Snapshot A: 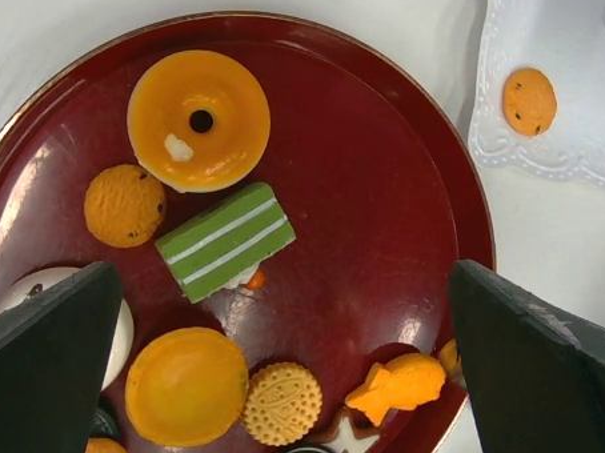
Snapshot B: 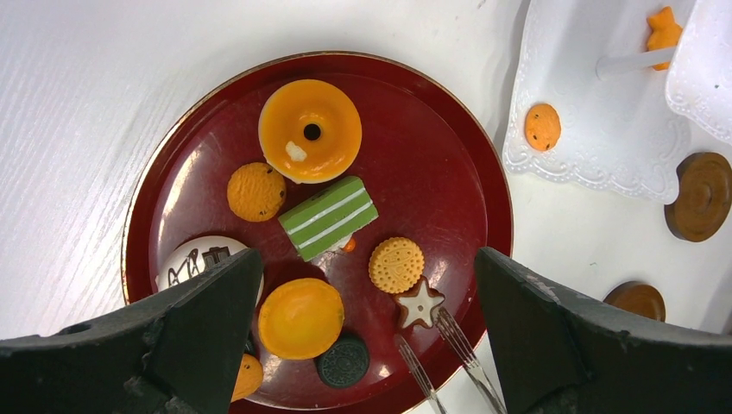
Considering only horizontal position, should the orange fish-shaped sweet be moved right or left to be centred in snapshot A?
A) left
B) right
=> A)
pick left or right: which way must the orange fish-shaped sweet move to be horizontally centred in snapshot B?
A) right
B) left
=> B)
